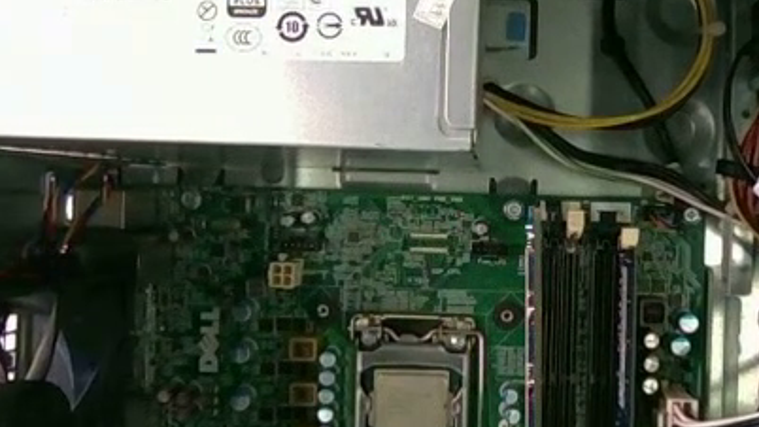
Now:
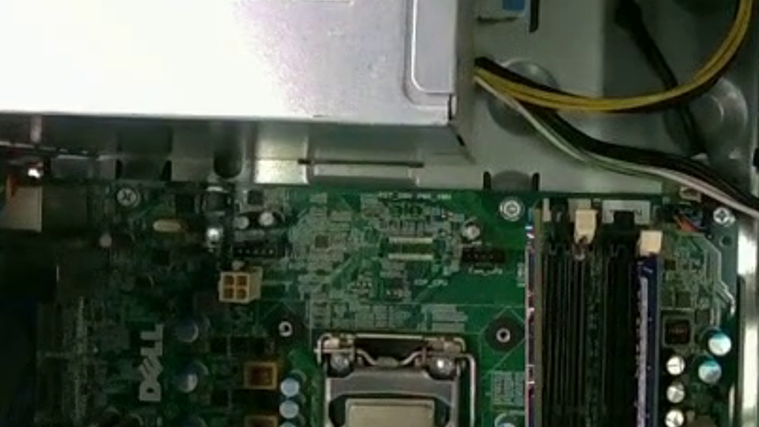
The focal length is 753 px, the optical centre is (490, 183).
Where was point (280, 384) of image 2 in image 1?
[319, 357]
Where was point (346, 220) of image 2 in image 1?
[374, 218]
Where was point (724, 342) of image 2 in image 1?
[692, 322]
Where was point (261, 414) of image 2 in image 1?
[303, 382]
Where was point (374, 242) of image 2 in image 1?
[398, 238]
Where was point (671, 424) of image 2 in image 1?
[647, 390]
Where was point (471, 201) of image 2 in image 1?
[479, 203]
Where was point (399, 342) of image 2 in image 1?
[419, 322]
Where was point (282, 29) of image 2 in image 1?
[352, 83]
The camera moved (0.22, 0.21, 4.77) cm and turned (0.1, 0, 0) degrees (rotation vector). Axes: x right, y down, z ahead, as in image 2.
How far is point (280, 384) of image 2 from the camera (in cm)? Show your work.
Same point in image 1: (319, 357)
Lens distortion: small
Corrected for the turn = (319, 357) rotated by (-0.1, 0, 0) degrees = (319, 358)
Disparity in x = 319 - 280 = 39 px
Pixels from centre = 319 - 490 = -171 px
Depth = (focal length * move right - pixels from centre * move ahead) / disparity = (753 * 0.22 - (-171) * 4.77) / 39 = (165.66 - (-815.67)) / 39 = 981.33 / 39 = 25.2 cm
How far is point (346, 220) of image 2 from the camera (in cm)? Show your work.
Same point in image 1: (374, 218)
Lens distortion: small
Corrected for the turn = (374, 218) rotated by (-0.1, 0, 0) degrees = (374, 219)
Disparity in x = 374 - 346 = 28 px
Pixels from centre = 374 - 490 = -116 px
Depth = (focal length * move right - pixels from centre * move ahead) / disparity = (753 * 0.22 - (-116) * 4.77) / 28 = (165.66 - (-553.32)) / 28 = 718.98 / 28 = 25.7 cm
